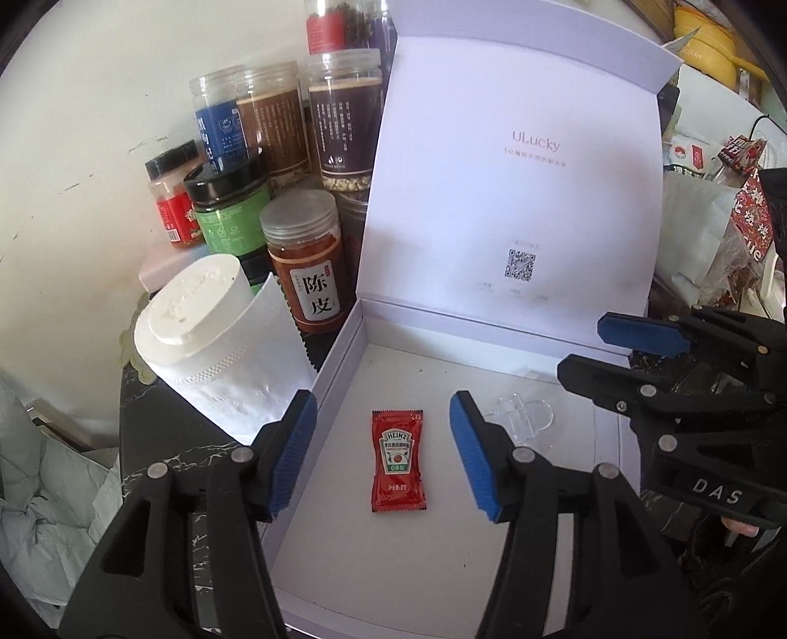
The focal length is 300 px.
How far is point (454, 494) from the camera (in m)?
0.176
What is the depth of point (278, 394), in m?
0.169
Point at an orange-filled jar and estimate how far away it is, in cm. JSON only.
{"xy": [309, 260], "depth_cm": 21.4}
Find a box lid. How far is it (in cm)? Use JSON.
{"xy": [517, 172], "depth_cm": 17.2}
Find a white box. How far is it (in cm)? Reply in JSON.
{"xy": [340, 373], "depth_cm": 21.3}
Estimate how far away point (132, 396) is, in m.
0.229
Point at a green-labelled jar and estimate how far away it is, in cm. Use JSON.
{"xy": [230, 216], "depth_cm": 19.9}
